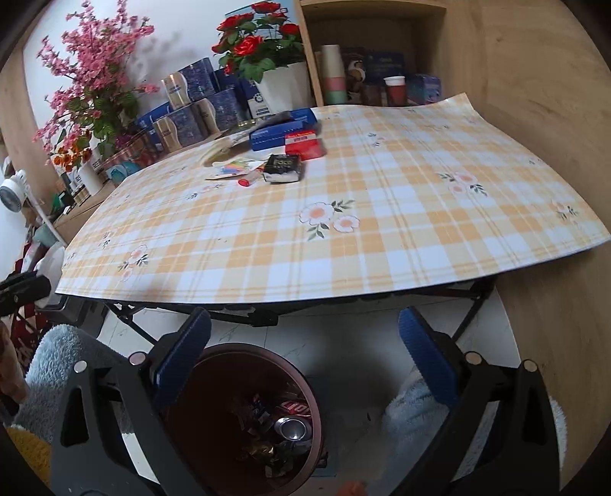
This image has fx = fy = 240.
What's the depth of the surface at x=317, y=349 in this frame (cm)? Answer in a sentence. The camera is separated from the surface at x=317, y=349 by 63.0 centimetres.
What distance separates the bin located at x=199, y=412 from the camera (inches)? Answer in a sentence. The bin located at x=199, y=412 appears at a camera distance of 12.4 inches.
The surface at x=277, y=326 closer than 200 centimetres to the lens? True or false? true
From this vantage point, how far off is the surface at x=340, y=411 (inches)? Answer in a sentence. Along the camera's viewing axis, the surface at x=340, y=411 is 19.2 inches out.
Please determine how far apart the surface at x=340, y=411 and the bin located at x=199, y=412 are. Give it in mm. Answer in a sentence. The 3D distance between the surface at x=340, y=411 and the bin located at x=199, y=412 comes to 353 millimetres.
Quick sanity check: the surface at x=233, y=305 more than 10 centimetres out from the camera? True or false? true
